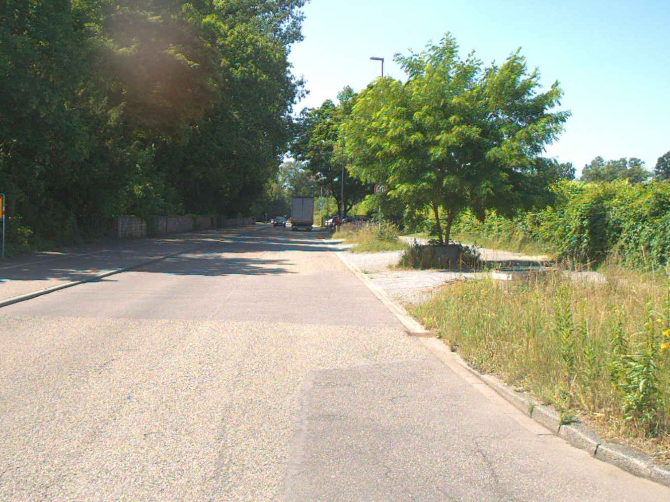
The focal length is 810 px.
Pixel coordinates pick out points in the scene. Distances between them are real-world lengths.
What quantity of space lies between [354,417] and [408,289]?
12.3 metres

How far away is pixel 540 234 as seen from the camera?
98.5 feet

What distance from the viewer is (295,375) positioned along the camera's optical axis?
7819mm

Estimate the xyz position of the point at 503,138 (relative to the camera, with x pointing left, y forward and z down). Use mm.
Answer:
(-4787, 23300, -3059)

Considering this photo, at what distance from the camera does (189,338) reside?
989cm

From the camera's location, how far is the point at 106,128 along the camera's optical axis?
2894cm

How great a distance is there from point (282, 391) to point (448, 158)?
655 inches

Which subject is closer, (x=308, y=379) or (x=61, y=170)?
(x=308, y=379)

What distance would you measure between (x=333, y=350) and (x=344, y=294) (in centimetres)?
778

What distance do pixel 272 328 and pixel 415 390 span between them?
409 centimetres

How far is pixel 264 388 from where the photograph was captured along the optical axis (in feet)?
23.6

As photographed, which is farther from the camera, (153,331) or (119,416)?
(153,331)

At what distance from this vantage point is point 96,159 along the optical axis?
99.1 ft

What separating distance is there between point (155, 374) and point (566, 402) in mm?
3649

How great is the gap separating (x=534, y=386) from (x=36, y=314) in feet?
25.7

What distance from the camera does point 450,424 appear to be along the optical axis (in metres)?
6.05

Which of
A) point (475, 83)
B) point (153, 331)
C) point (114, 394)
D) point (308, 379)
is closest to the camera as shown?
point (114, 394)

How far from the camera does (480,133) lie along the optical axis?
23.4 metres

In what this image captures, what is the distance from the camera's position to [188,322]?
11.5m

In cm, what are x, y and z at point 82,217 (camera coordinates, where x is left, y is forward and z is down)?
(1149, 3649, -145)

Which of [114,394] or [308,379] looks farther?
[308,379]

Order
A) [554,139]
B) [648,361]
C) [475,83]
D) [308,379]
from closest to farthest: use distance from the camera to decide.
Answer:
[648,361], [308,379], [554,139], [475,83]

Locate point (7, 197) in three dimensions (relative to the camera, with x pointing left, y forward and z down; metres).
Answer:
(9.96, 24.37, -1.54)
